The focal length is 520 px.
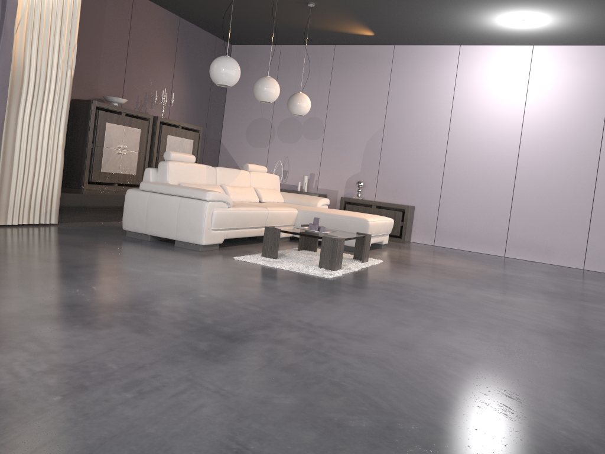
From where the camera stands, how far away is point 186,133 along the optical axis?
25.9 feet

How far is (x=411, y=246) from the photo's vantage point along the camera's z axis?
24.2ft

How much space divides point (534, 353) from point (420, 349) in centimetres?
64

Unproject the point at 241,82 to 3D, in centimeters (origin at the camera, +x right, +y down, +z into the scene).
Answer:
(-108, -211, 931)

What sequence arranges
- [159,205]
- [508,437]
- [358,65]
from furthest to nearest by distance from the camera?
[358,65], [159,205], [508,437]

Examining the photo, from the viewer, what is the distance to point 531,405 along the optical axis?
1913mm

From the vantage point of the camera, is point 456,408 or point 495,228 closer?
point 456,408

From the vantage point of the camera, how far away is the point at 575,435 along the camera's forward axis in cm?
169

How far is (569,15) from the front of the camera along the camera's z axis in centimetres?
607

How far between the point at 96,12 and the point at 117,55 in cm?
62

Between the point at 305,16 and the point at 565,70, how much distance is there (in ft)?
11.9

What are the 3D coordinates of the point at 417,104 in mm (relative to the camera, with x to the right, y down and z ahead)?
(1756, -1478, 7997)

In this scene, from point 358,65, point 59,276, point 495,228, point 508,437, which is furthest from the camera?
point 358,65

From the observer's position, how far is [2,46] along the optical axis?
422 cm

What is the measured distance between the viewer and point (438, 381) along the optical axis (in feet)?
6.69

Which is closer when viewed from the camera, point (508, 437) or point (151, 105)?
point (508, 437)

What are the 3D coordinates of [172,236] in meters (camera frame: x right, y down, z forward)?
(-1.16, 0.31, 4.65)

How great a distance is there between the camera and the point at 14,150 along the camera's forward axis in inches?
181

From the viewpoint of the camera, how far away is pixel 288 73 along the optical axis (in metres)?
8.93

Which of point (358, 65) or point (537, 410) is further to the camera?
point (358, 65)

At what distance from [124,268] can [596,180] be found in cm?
626

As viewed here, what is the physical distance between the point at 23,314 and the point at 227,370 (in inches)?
39.2

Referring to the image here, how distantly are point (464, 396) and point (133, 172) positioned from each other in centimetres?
592
